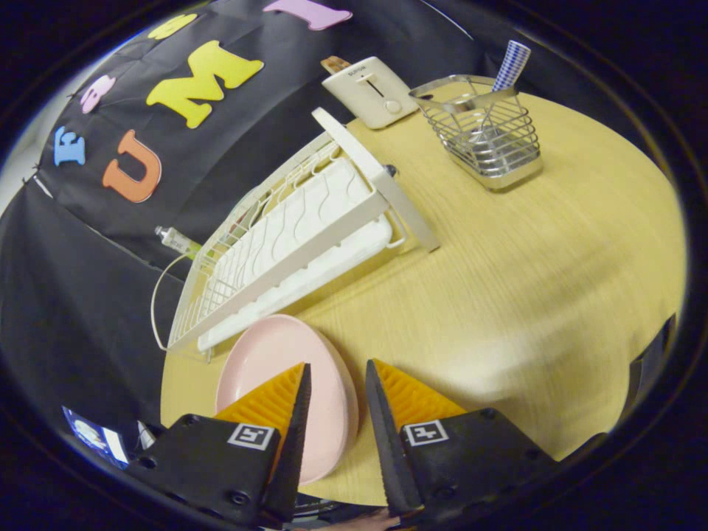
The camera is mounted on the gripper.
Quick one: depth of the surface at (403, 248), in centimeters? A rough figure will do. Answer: I'd estimate 22 centimeters.
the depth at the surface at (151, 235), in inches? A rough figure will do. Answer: Roughly 30 inches from the viewpoint.
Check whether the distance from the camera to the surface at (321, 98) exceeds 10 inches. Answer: yes
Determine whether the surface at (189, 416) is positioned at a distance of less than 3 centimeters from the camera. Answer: no
